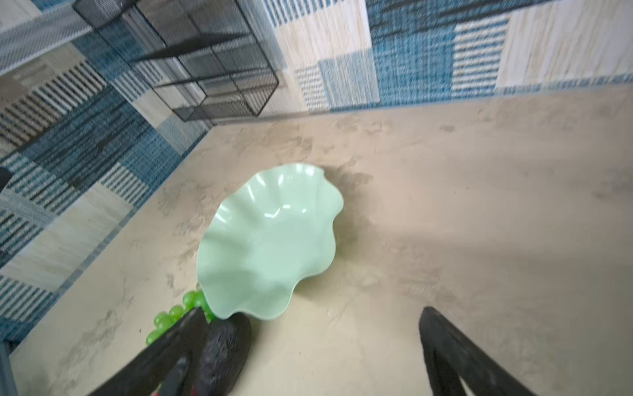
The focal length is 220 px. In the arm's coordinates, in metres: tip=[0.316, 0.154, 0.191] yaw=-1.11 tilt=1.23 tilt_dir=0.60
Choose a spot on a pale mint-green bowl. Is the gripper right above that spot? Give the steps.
Pale mint-green bowl: at (267, 244)
Where the gripper would land: (378, 371)
Offset right in the image ≈ -0.148 m
Offset up in the image ≈ 0.165 m
Image right, in the arm's axes = (cos(yaw), sin(yaw)) = (cos(-1.11), sin(-1.11)) = (0.445, -0.896)
Image up, in the arm's axes = (-sin(yaw), cos(yaw)) = (0.896, 0.445)
Move = offset right × image right + offset up × image up = -0.148 × (0.445, -0.896) + 0.165 × (0.896, 0.445) = (0.082, 0.206) m
New position = tip + move = (0.316, 0.154) + (0.082, 0.206) = (0.398, 0.360) m
Distance to move = √(0.082² + 0.206²) = 0.222 m
Lined up (within 0.02 m)? 0.222 ≥ 0.02, so no
